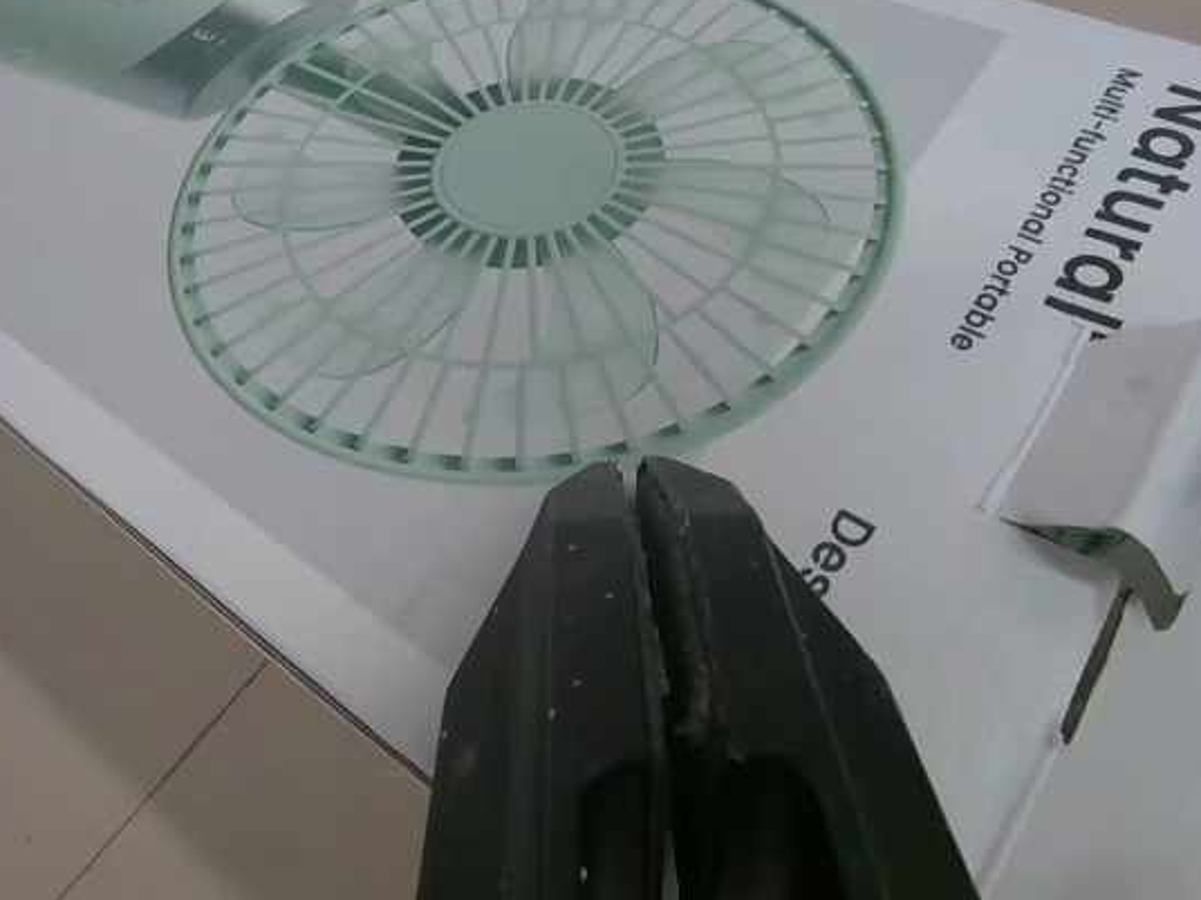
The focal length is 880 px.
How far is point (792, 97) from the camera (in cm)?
14.3
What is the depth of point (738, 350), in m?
0.12
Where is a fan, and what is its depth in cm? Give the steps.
Location: (545, 222)
Endpoints: (172, 295), (890, 149)
Span in the image = sqrt((890 - 172)^2 + (295 - 149)^2) = 733 px
Physical span ≈ 11.1 cm
Depth = focal length * physical span / span in the image = 880 * 11.1 / 733 = 13.3 cm
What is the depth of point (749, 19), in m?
0.15
